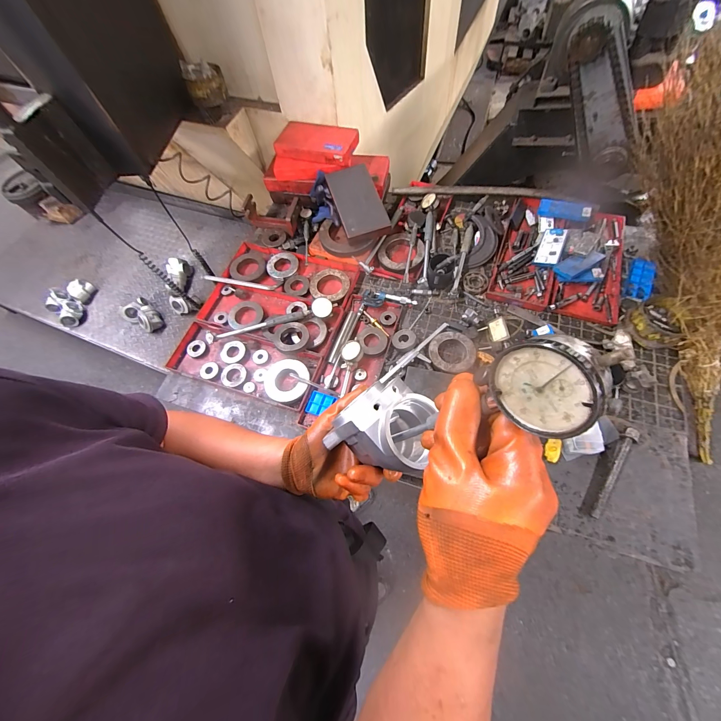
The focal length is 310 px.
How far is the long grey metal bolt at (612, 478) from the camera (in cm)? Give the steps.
Edge pixels: (634, 427), (589, 515)
True size ≈ 20.2 cm
Apparent size = √((634 - 589)² + (515 - 427)²) = 99 px
Depth = focal length · true size / apparent size = 310 · 20.2 / 99 = 63.3 cm
